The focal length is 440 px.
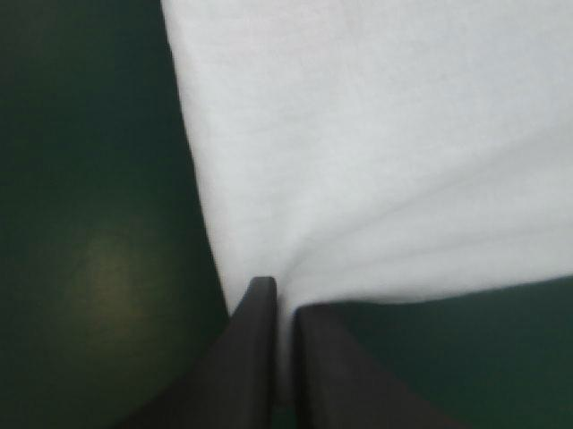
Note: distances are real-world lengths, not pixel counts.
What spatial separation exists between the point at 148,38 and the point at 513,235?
0.15m

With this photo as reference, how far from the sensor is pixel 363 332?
16.3 cm

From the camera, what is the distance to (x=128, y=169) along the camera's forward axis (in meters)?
0.16

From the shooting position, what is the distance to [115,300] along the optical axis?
15.8 cm

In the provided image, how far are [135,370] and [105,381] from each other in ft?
0.04

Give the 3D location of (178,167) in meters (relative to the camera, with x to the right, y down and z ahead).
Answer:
(-0.038, -0.009, 0.161)

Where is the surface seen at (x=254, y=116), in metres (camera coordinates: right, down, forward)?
(-0.010, -0.027, 0.157)

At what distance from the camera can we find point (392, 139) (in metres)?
0.16

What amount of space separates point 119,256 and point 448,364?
0.12 meters

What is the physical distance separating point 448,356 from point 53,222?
0.15 m

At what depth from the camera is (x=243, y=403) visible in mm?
64

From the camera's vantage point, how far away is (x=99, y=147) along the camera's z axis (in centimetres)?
16.2

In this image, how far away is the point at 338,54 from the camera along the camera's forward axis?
164 mm

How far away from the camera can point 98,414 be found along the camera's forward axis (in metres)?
0.16

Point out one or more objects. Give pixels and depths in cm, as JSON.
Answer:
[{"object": "T-shirt", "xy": [376, 134], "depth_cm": 16.1}, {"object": "teal-green cover", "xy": [90, 179], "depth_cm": 16.1}]

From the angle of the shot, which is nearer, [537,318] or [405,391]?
[405,391]

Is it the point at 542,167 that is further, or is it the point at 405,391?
the point at 542,167
